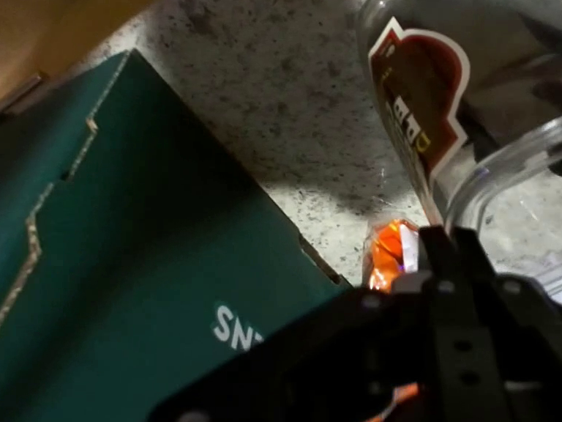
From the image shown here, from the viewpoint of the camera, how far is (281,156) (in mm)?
365

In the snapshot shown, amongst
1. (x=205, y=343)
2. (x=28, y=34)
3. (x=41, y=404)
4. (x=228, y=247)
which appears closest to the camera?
(x=41, y=404)

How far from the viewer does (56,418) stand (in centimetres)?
19.9

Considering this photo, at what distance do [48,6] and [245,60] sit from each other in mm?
929

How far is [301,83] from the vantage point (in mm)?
323

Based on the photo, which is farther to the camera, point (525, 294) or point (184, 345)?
point (184, 345)

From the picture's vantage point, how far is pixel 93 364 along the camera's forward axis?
21.9 cm

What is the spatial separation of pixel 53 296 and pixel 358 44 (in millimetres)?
195

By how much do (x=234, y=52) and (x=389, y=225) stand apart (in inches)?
6.72

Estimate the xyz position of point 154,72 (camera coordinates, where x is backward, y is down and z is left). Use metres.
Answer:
(-0.328, -0.082, 0.073)

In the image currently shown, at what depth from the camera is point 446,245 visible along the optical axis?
147 millimetres

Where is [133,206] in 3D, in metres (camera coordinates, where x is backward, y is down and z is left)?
(-0.270, -0.002, 0.070)

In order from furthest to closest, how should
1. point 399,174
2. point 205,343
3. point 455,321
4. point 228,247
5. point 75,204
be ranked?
point 399,174 > point 228,247 > point 205,343 > point 75,204 > point 455,321

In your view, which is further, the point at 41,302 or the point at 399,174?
the point at 399,174

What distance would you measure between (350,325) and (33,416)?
0.14m

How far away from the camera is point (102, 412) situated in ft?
0.70

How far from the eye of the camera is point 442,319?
105mm

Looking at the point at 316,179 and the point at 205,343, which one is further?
the point at 316,179

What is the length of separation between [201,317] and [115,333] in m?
0.06

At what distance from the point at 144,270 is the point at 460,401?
202 millimetres

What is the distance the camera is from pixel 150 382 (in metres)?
0.24

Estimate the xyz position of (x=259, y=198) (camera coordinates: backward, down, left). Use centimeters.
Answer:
(-38.2, -0.9, 1.4)

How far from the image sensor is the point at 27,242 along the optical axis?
0.22m
